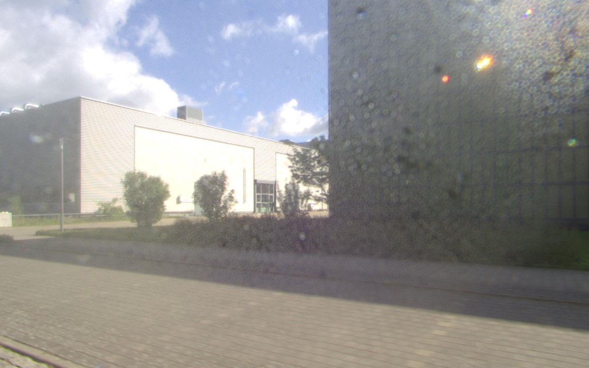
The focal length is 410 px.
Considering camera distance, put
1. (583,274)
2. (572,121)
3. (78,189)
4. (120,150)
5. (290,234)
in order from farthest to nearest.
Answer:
1. (120,150)
2. (78,189)
3. (572,121)
4. (290,234)
5. (583,274)

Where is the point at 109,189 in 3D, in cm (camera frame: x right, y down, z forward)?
(-1422, 41, 3107)

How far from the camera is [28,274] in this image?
831 centimetres

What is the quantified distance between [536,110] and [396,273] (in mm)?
10310

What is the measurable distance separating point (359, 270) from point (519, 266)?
3.34 meters

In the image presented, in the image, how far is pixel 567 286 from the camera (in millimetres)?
6586

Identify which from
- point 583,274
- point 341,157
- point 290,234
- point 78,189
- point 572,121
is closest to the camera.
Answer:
point 583,274

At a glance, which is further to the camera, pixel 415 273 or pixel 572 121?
pixel 572 121

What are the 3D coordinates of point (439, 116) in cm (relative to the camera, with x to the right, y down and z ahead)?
(571, -256, 1633)

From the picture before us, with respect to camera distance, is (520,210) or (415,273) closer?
(415,273)

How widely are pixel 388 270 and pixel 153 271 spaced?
480 cm

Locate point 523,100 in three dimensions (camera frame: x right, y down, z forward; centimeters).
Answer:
(816, -287, 1485)

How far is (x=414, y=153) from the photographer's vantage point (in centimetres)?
1678

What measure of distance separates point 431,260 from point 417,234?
0.94 meters

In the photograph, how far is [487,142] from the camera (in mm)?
15413

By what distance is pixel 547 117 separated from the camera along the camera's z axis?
567 inches

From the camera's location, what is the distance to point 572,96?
1409 cm

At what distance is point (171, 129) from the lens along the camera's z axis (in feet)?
119

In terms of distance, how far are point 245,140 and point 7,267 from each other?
122 ft

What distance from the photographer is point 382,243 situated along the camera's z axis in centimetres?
1039

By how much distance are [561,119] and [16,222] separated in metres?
27.8

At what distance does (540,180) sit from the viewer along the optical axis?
14448mm

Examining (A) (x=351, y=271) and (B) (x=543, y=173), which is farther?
(B) (x=543, y=173)
